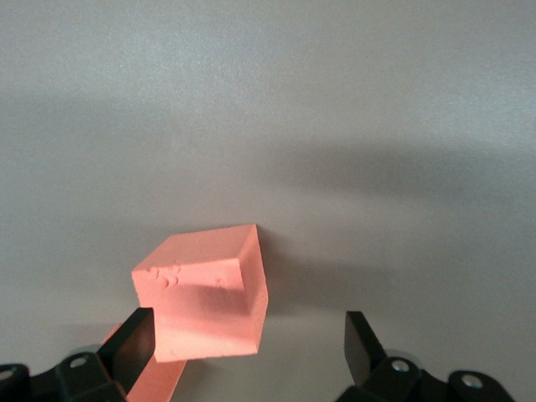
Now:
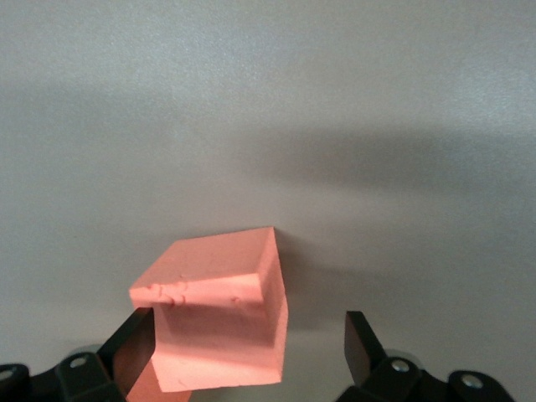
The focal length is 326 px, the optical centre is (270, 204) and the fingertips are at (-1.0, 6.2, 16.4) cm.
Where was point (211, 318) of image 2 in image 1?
[199, 296]
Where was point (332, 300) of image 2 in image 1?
[307, 288]
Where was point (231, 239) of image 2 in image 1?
[219, 233]
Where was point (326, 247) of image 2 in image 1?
[302, 242]
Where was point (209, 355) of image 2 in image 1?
[197, 329]
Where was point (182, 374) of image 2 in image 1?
[174, 346]
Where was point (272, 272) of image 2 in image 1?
[253, 260]
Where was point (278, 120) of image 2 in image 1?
[260, 132]
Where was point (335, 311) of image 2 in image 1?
[310, 297]
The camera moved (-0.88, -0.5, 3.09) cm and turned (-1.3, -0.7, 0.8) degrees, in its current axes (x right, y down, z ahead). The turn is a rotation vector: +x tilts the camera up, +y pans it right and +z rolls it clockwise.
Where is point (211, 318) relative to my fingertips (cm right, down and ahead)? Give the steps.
Same point in image 1: (199, 296)
Lens distortion: small
Corrected for the turn = (199, 296) rotated by (1.3, 0.7, -0.8) degrees = (205, 289)
Disparity in y = 289 - 318 = -29 px
Pixels from centre = 289 - 204 = 85 px
Depth = (focal length * move down - pixels from centre * move ahead) / disparity = (326 * (-0.5) - 85 * 3.09) / (-29) = (-163 - 262.65) / (-29) = -425.65 / (-29) = 14.7 cm
Right of the camera = (x - centre x) * depth / focal length = (211 - 270) * 14.7 / 326 = -2.7 cm
Down from the camera = (y - centre y) * depth / focal length = (318 - 204) * 14.7 / 326 = 5.1 cm
Offset = (right, down, depth) - fingertips = (-2.7, 5.1, 14.7) - (-1.0, 6.2, 16.4) = (-1.7, -1.1, -1.7) cm
Would the fingertips close on that exact spot? maybe
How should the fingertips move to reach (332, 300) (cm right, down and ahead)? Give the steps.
Same point in image 1: (307, 288)
Lens distortion: small
Corrected for the turn = (307, 288) rotated by (1.3, 0.7, -0.8) degrees = (312, 280)
Disparity in x = 312 - 332 = -20 px
Pixels from centre = 312 - 270 = 42 px
Depth = (focal length * move right - pixels from centre * move ahead) / disparity = (326 * (-0.88) - 42 * 3.09) / (-20) = (-286.88 - 129.78) / (-20) = -416.66 / (-20) = 20.8 cm
Right of the camera = (x - centre x) * depth / focal length = (332 - 270) * 20.8 / 326 = 4.0 cm
Down from the camera = (y - centre y) * depth / focal length = (300 - 204) * 20.8 / 326 = 6.1 cm
Offset = (right, down, depth) - fingertips = (4.0, 6.1, 20.8) - (-1.0, 6.2, 16.4) = (5.0, -0.1, 4.4) cm
Would the fingertips close on that exact spot? no
